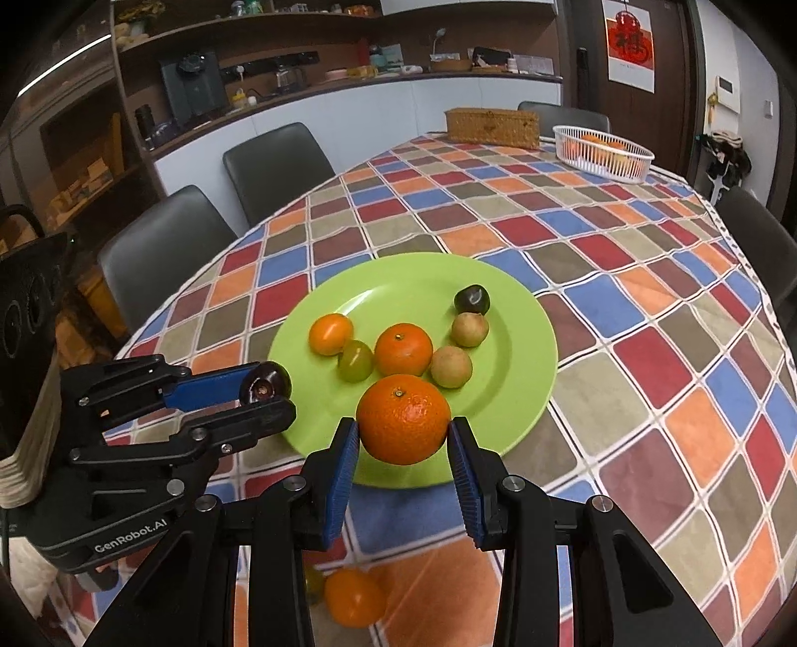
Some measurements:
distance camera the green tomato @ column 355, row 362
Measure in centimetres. Depth: 20.8 cm.
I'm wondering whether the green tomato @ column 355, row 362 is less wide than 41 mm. Yes.
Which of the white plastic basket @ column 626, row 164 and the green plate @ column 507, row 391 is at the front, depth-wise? That would be the green plate.
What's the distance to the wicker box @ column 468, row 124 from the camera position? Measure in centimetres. About 65.3 cm.
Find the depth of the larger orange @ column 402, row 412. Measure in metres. I'd say 0.111 m.
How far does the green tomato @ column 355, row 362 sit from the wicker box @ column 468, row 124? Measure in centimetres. Approximately 77.0 cm.
